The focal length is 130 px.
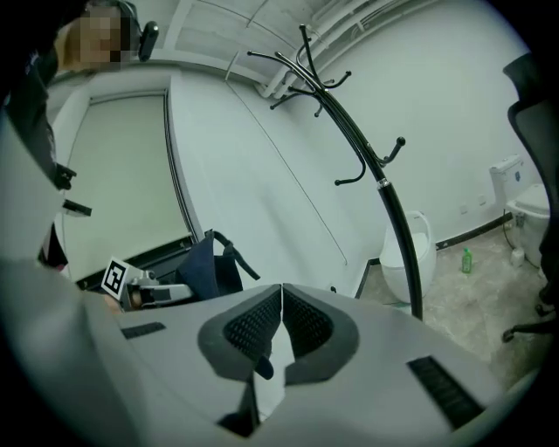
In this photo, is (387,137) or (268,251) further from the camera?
(387,137)

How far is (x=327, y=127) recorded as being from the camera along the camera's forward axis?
1.377 metres

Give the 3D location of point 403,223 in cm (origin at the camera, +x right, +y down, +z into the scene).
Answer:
(39.5, 0.7, 33.5)

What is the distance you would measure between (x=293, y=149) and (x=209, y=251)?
1.343 m

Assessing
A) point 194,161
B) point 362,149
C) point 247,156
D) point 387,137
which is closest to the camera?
point 362,149

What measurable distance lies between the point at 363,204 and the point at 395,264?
2.829ft

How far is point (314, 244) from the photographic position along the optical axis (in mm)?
966

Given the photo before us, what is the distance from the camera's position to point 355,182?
54.84 inches

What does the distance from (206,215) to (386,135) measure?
172.3 centimetres

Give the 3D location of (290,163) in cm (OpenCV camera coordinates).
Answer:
(8.9, -51.4, 112.6)

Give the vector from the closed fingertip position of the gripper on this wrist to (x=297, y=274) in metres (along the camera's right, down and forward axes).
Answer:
(0.111, 0.279, 0.670)

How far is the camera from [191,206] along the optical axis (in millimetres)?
536

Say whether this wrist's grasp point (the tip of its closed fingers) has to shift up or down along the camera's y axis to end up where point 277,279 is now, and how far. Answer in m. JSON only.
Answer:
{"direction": "down", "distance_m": 0.267}

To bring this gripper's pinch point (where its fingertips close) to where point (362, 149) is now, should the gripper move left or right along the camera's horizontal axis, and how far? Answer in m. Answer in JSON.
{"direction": "right", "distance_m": 0.267}

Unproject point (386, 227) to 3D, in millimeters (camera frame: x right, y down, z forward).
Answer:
(1234, 76, 1295)

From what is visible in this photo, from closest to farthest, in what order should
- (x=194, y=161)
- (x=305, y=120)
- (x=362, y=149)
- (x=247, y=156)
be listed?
(x=362, y=149)
(x=194, y=161)
(x=247, y=156)
(x=305, y=120)

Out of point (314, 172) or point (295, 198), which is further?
point (314, 172)

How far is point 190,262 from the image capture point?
0.198 m

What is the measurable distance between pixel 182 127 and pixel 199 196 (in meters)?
0.508

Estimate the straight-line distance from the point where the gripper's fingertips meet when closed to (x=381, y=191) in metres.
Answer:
0.434

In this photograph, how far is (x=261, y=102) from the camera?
125.4 cm

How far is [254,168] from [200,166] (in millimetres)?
352

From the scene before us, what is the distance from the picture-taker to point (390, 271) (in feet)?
2.479

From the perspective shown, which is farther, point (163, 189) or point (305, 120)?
point (305, 120)

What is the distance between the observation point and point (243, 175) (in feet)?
2.535

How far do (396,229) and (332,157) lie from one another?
1.417 metres

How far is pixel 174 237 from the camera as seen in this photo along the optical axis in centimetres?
60.9
